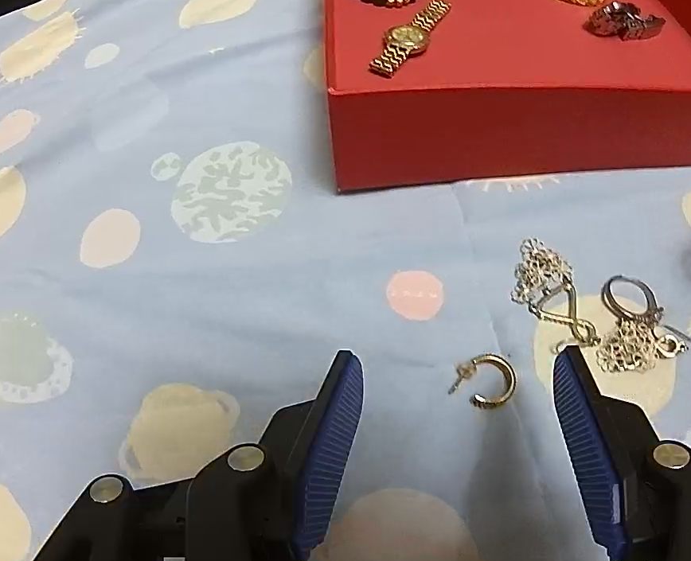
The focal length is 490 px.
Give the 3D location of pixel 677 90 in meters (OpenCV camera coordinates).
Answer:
(0.119, -0.070, 0.141)

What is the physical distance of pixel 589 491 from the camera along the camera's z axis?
8.0 cm

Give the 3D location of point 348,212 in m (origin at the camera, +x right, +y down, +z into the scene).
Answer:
(0.001, -0.026, 0.185)

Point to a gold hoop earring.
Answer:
(488, 381)

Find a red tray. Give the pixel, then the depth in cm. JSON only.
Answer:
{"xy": [562, 137], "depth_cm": 16.5}

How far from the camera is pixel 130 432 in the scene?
0.15m

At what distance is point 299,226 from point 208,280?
0.04 metres

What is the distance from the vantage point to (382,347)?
0.16 meters

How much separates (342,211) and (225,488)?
0.13m

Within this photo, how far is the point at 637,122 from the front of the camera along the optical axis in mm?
157

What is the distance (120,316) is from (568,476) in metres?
0.16

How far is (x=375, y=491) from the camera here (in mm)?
136

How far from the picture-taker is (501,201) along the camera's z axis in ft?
0.59

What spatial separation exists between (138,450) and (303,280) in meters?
0.08

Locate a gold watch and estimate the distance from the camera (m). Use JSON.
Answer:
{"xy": [411, 39], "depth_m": 0.224}

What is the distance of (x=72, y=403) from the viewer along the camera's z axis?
15.4 cm

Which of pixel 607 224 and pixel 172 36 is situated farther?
pixel 172 36

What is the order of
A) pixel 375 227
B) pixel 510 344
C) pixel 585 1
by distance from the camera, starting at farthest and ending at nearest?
pixel 585 1 → pixel 375 227 → pixel 510 344

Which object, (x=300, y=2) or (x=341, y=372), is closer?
(x=341, y=372)

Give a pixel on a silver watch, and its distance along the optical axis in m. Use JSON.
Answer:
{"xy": [623, 19], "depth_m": 0.228}

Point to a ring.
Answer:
(644, 297)

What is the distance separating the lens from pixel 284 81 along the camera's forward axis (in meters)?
0.22
